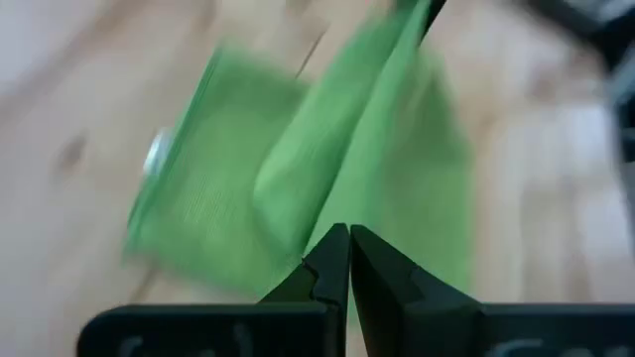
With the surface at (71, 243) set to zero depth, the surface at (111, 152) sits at one inch.
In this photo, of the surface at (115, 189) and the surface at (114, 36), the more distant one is the surface at (114, 36).
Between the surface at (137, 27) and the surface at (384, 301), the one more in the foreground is the surface at (384, 301).
